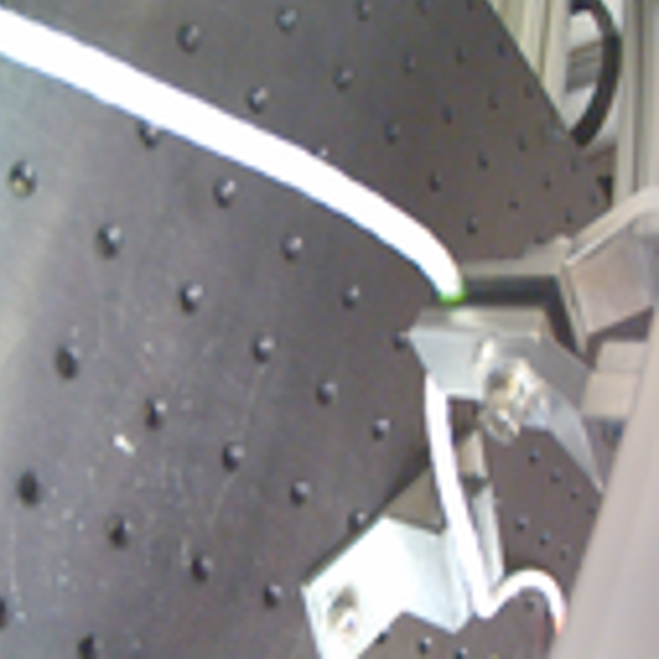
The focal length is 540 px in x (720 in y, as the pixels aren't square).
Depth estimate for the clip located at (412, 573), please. 17.4 centimetres, roughly.
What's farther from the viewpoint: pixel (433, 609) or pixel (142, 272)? Pixel (433, 609), by depth.
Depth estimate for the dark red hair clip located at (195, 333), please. The camera can't see the dark red hair clip from here.
